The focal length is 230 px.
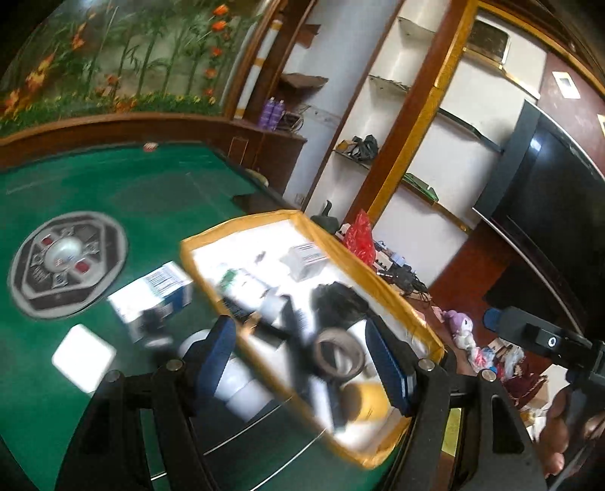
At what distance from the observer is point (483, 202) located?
31.69 inches

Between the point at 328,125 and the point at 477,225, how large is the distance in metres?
1.146

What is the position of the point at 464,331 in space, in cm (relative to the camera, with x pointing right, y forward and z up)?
(84.0, 92.9, -39.0)

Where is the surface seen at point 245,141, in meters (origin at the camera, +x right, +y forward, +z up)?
(-0.345, 1.312, 0.716)

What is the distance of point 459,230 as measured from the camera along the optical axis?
1045 mm

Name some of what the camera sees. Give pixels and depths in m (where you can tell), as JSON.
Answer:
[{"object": "white plug", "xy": [83, 356]}, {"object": "dark TV", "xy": [548, 196]}, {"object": "grey octagonal panel", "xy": [68, 264]}, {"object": "blue-white carton", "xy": [159, 293], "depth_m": 0.177}, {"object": "tape roll", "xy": [338, 355], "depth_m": 0.222}]

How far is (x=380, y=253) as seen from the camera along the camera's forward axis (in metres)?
1.248

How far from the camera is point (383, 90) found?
106.1 cm

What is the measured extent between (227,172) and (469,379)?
1.891 ft

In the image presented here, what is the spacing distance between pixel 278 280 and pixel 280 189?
5.228 feet

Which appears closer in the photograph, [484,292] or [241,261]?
[241,261]

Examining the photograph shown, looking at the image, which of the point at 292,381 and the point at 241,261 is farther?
the point at 241,261

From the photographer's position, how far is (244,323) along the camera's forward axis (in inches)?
8.25

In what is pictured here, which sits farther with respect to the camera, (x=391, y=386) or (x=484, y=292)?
(x=484, y=292)

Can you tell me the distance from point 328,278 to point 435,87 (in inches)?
49.05

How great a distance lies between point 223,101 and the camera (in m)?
1.147

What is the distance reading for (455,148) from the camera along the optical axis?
92.9cm

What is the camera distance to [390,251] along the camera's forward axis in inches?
50.15
